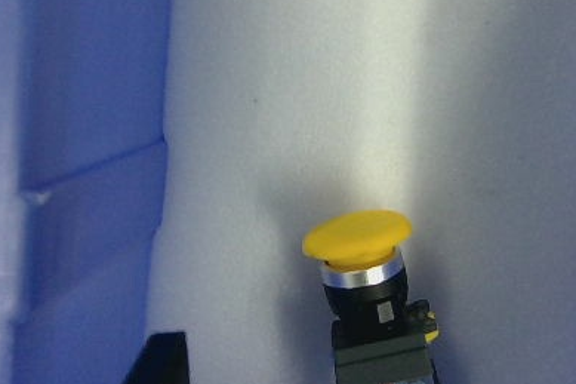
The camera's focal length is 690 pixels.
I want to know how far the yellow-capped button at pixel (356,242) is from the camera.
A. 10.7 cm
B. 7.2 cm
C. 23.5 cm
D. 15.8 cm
C
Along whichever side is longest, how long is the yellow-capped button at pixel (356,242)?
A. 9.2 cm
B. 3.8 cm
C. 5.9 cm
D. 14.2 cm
B
